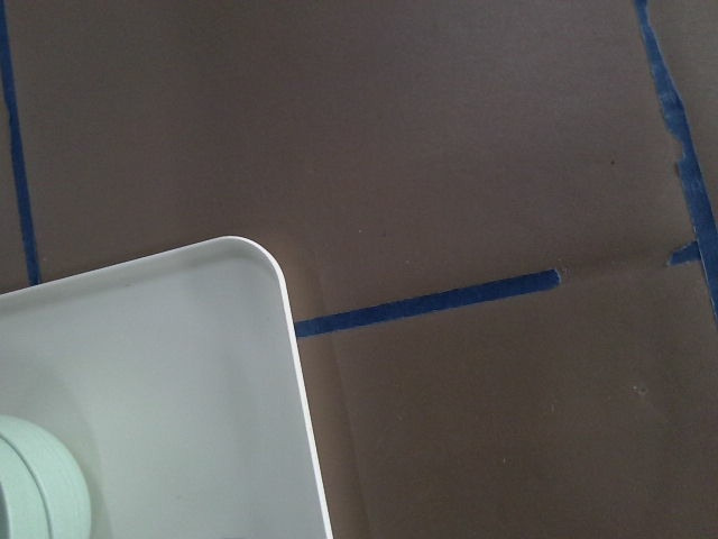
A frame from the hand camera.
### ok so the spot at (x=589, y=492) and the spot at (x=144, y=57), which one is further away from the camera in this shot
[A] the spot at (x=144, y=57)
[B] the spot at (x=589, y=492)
A

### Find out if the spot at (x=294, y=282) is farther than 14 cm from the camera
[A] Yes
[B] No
A

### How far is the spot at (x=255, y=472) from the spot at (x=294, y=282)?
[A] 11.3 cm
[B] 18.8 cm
A

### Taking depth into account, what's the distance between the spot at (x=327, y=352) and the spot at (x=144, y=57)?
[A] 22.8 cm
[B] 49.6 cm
A

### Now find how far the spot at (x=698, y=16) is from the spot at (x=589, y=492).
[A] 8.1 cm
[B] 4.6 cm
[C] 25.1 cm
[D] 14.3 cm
C

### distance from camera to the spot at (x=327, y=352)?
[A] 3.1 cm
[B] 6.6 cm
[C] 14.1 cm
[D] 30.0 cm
D

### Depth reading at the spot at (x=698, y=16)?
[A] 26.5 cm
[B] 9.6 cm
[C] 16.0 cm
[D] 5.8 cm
A

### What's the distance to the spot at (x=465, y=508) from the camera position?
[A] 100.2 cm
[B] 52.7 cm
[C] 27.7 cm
C

